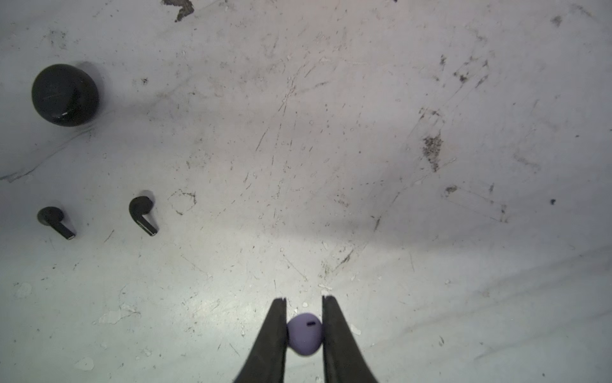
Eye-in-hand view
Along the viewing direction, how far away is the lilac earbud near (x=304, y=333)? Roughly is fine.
9 centimeters.
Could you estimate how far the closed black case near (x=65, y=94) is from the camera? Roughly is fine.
18 centimeters.
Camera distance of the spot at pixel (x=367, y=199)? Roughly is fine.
18 centimeters.
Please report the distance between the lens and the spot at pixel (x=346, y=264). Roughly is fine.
18 centimeters.
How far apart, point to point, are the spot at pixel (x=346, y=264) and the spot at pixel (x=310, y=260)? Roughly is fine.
3 centimeters.
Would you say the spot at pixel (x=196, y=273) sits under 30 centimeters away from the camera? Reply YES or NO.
YES.
